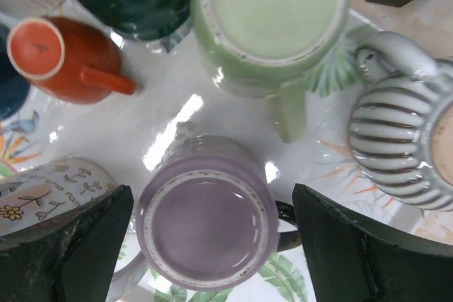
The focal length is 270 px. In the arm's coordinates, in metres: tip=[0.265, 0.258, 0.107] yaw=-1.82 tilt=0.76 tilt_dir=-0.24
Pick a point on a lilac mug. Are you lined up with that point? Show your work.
Lilac mug: at (210, 212)
Spot straight below the gripper: (211, 190)
Error right in the image: about -0.001 m
Error up in the image: about -0.013 m
Image right, in the arm's axes = (cos(yaw), sin(yaw)) = (cos(-1.82), sin(-1.82)) = (-0.247, -0.969)
Image up, in the arm's axes = (-sin(yaw), cos(yaw)) = (0.969, -0.247)
Move = error right * image right + error up * image up = -0.001 * (-0.247, -0.969) + (-0.013) * (0.969, -0.247) = (-0.012, 0.004) m
Target = tip + move = (0.265, 0.258) + (-0.012, 0.004) = (0.253, 0.262) m
Distance to move = sqrt((-0.012)^2 + 0.004^2) = 0.013 m
Lined up (within 0.02 m)? 0.013 < 0.02, so yes
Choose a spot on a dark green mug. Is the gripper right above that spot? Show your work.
Dark green mug: at (145, 20)
Spot straight below the gripper: (211, 190)
Error right in the image: about -0.047 m
Error up in the image: about 0.106 m
Image right, in the arm's axes = (cos(yaw), sin(yaw)) = (cos(-1.82), sin(-1.82)) = (-0.247, -0.969)
Image up, in the arm's axes = (-sin(yaw), cos(yaw)) = (0.969, -0.247)
Move = error right * image right + error up * image up = -0.047 * (-0.247, -0.969) + 0.106 * (0.969, -0.247) = (0.114, 0.019) m
Target = tip + move = (0.265, 0.258) + (0.114, 0.019) = (0.379, 0.277) m
Distance to move = sqrt(0.114^2 + 0.019^2) = 0.116 m
Lined up (within 0.02 m)? 0.116 >= 0.02, so no
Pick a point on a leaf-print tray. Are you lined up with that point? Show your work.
Leaf-print tray: at (123, 131)
Spot straight below the gripper: (211, 190)
Error right in the image: about -0.078 m
Error up in the image: about 0.029 m
Image right, in the arm's axes = (cos(yaw), sin(yaw)) = (cos(-1.82), sin(-1.82)) = (-0.247, -0.969)
Image up, in the arm's axes = (-sin(yaw), cos(yaw)) = (0.969, -0.247)
Move = error right * image right + error up * image up = -0.078 * (-0.247, -0.969) + 0.029 * (0.969, -0.247) = (0.047, 0.068) m
Target = tip + move = (0.265, 0.258) + (0.047, 0.068) = (0.312, 0.326) m
Distance to move = sqrt(0.047^2 + 0.068^2) = 0.083 m
Lined up (within 0.02 m)? 0.083 >= 0.02, so no
